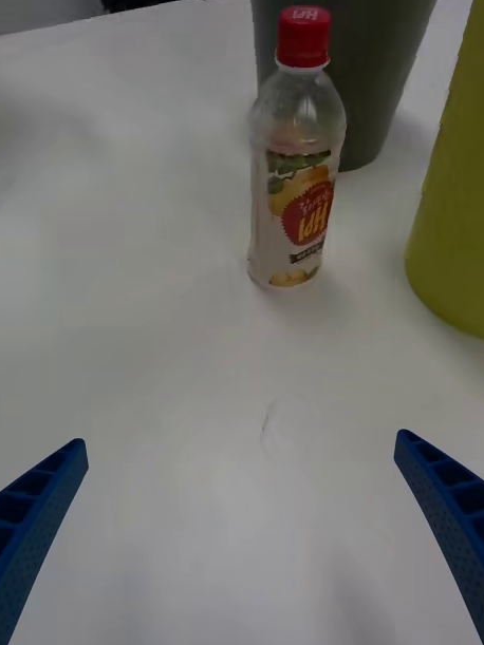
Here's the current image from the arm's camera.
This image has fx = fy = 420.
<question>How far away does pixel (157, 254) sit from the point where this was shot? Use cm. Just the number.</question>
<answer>41.3</answer>
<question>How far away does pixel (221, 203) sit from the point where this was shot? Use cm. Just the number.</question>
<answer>46.8</answer>
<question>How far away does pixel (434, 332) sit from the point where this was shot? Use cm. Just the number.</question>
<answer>35.8</answer>
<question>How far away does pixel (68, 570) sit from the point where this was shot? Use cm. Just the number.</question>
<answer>24.1</answer>
